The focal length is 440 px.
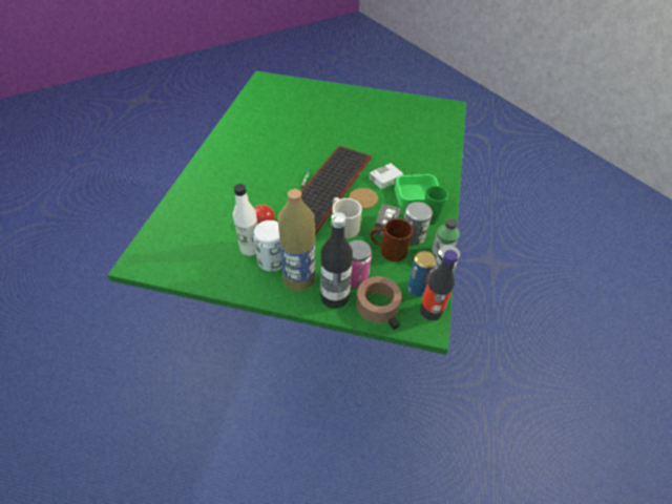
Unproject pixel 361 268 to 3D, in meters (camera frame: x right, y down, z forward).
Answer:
(0.066, 0.042, 1.128)

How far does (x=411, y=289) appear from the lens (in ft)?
3.83

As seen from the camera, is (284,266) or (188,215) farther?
(188,215)

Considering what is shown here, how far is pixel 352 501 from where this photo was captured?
1.69 metres

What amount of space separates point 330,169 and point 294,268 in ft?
1.67

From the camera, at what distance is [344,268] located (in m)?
1.03

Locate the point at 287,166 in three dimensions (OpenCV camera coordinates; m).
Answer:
(-0.170, -0.298, 1.525)

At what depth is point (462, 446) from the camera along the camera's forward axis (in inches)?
72.33

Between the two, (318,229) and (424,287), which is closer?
(424,287)

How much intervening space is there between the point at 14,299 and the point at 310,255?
1971mm

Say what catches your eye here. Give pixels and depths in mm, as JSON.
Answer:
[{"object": "tray", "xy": [413, 188], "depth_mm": 1465}, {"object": "can", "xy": [421, 273], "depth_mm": 1102}, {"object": "bottle", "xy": [336, 266], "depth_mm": 1013}]

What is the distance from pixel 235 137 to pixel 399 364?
125.5 centimetres

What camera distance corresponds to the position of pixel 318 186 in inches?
56.56

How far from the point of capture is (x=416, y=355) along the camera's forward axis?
2.10 m

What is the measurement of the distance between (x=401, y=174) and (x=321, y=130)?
0.40 m

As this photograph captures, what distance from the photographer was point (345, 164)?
1.51 meters

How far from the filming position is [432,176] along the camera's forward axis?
1.45 metres
